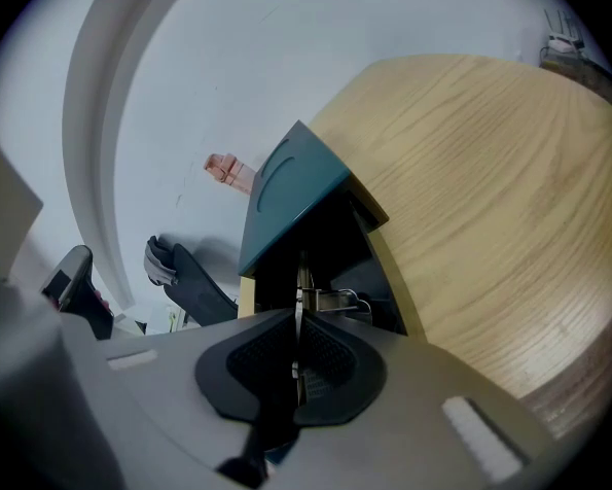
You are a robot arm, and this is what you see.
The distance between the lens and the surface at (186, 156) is 41.8cm.
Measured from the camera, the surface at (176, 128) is 33.6cm away.
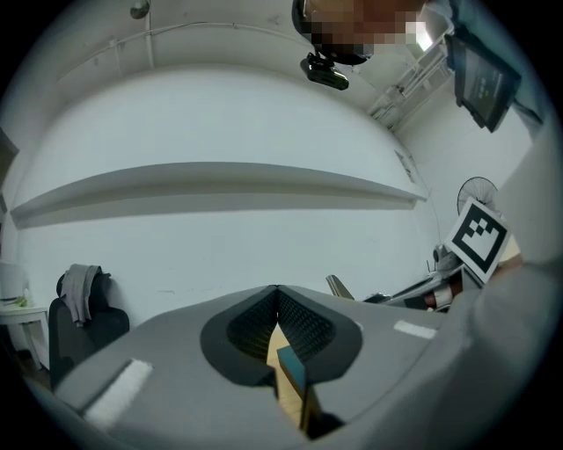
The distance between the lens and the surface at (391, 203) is 124.4cm.
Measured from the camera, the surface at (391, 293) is 87.0cm away.
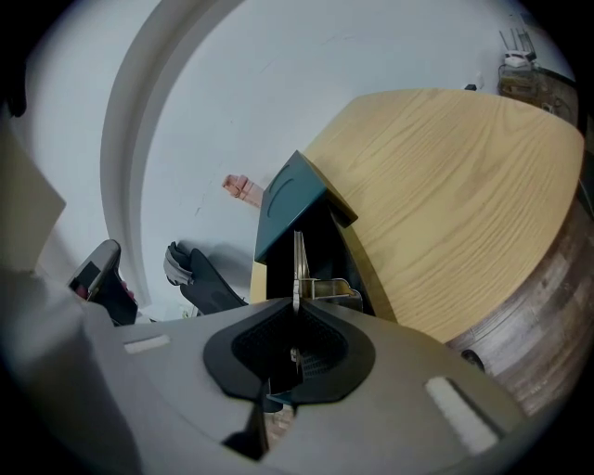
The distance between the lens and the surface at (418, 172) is 13.3cm.
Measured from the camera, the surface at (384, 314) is 11.0cm away.
